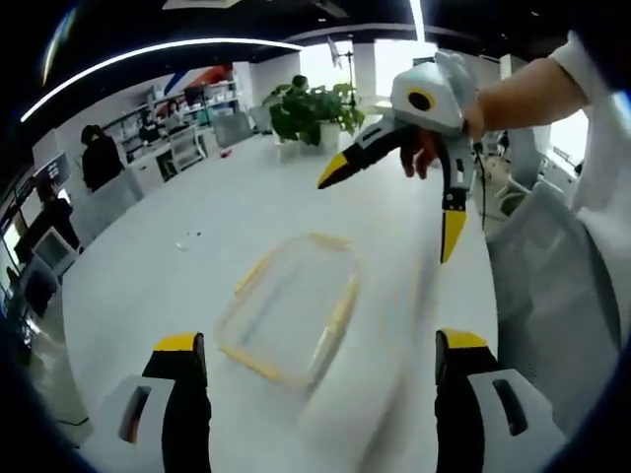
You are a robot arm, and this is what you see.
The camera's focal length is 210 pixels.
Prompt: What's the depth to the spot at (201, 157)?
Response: 2387 millimeters.

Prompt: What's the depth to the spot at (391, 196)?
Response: 477 millimeters.

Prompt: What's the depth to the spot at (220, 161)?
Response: 845 millimeters.

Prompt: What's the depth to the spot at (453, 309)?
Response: 239 millimeters.

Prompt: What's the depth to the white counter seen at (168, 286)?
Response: 302 millimeters.

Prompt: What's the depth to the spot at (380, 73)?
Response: 3892 millimeters.

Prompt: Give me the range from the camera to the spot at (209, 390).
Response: 175 millimeters.

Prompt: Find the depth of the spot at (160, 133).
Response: 2610 millimeters.

